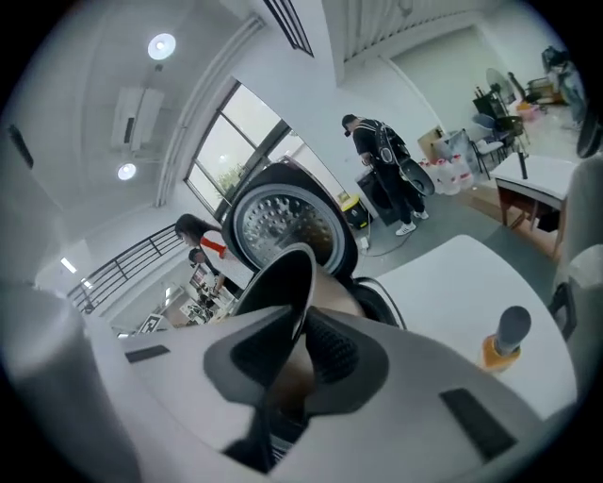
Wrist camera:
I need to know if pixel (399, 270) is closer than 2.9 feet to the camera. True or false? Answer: True
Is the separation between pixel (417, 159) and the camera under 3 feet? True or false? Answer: False
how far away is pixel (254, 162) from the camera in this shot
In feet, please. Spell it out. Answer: Ten feet
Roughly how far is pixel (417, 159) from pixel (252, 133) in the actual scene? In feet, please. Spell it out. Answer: Twelve feet
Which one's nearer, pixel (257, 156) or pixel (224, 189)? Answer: Pixel (257, 156)
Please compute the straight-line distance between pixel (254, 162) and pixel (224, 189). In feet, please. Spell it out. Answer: Four feet
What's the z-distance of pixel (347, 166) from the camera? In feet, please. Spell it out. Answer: Eight feet
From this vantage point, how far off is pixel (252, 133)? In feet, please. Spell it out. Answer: Nine feet
